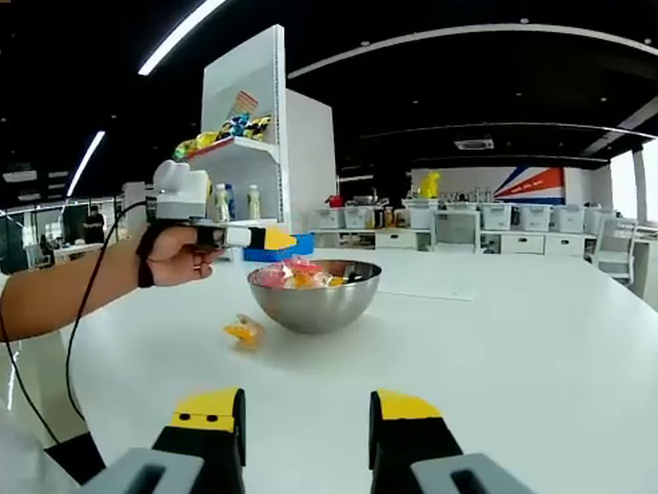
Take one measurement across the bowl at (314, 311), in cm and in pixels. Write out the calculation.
True size: about 15.9 cm
Opposite edges: (254, 297), (373, 297)
Apparent size = 373 - 254 = 119 px
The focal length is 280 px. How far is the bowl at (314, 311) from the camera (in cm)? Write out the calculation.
Distance from the camera = focal length * true size / apparent size = 280 * 15.9 / 119 = 37.4 cm
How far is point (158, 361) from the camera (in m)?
0.32
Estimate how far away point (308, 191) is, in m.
3.41
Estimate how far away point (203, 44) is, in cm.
218.3
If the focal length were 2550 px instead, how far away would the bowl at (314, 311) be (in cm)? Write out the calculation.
Distance from the camera = focal length * true size / apparent size = 2550 * 15.9 / 119 = 340.7 cm
